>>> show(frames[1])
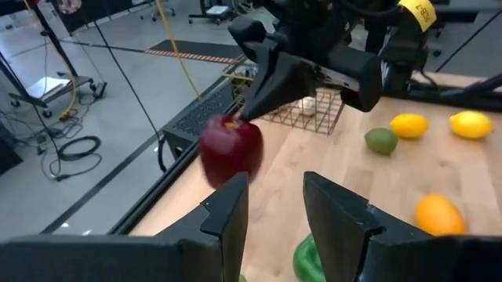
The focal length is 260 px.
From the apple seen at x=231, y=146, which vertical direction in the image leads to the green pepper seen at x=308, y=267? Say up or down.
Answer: down
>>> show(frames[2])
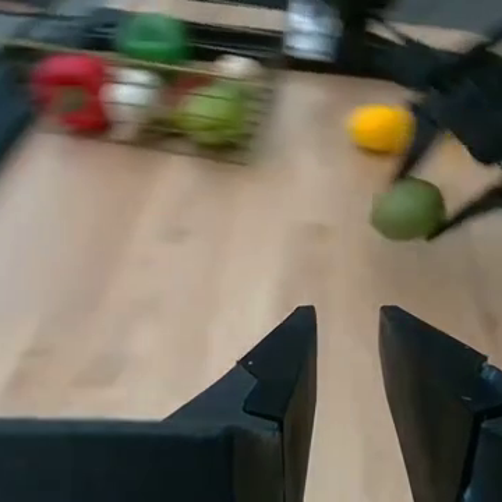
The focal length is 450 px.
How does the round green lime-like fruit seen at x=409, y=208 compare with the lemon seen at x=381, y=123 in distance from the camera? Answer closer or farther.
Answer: closer
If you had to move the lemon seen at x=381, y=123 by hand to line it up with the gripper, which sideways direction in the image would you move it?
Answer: left
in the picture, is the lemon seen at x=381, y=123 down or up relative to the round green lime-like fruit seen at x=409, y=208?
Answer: up
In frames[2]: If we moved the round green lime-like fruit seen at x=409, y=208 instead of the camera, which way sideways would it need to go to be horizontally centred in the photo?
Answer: left
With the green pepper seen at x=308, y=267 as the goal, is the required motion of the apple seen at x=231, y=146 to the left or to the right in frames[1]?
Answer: right
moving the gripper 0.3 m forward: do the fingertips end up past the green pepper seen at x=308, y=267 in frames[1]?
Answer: yes
